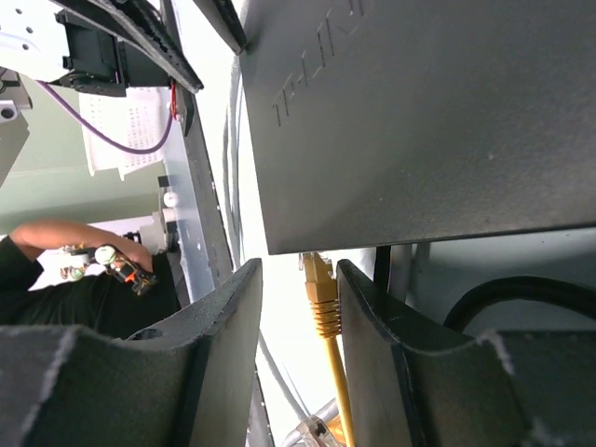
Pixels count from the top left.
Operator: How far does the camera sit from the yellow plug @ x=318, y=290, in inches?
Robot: Depth: 5.4 in.
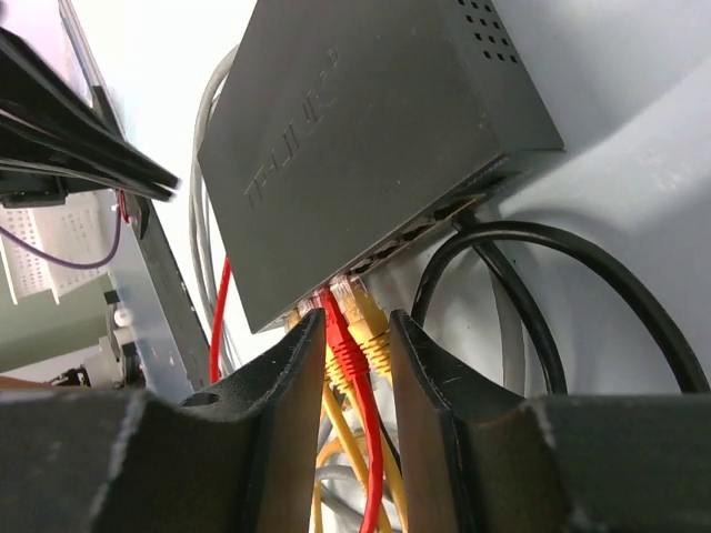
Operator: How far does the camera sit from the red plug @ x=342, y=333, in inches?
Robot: Depth: 6.1 in.
